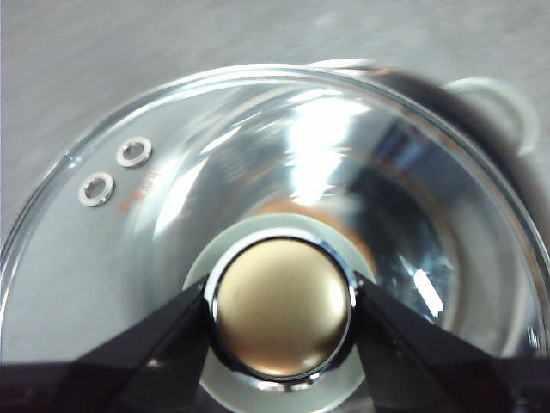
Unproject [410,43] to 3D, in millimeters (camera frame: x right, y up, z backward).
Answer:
(142, 181, -434)

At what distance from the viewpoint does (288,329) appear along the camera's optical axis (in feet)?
0.34

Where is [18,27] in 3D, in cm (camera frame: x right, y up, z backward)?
(-32.1, 21.9, -47.5)

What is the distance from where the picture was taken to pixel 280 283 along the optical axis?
106 millimetres

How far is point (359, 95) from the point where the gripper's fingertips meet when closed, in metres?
0.10

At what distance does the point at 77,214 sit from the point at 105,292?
0.269ft

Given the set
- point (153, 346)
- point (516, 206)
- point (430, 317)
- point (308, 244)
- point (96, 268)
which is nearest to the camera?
point (153, 346)

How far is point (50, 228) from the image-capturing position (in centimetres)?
38.6

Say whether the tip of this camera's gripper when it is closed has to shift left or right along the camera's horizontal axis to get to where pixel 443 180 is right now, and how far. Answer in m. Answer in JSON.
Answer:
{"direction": "right", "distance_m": 0.075}

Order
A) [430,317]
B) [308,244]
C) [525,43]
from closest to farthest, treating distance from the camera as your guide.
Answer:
[308,244]
[430,317]
[525,43]

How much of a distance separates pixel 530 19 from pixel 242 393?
19.97 inches

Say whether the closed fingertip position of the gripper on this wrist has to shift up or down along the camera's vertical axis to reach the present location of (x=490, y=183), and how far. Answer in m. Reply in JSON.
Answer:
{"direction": "up", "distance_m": 0.037}

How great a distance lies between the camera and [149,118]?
0.625ft

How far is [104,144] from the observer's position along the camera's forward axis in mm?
185

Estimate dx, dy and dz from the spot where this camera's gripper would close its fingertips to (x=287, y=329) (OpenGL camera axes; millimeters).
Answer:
(2, -5, 30)

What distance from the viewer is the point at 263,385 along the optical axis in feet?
0.34

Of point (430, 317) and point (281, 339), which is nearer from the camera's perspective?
point (281, 339)

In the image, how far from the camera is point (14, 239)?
16.5 cm

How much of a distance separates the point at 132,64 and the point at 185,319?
1.397ft

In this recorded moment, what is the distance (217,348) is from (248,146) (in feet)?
0.39

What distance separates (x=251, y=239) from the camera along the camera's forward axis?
4.39 inches

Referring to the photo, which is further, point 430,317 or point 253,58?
point 253,58

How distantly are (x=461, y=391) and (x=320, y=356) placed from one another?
4.3 cm

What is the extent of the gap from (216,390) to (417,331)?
7.3 centimetres

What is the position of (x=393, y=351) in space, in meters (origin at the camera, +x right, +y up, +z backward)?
(0.026, -0.033, -0.090)

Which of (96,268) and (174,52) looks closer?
(96,268)

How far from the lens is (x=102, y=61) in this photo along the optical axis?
452mm
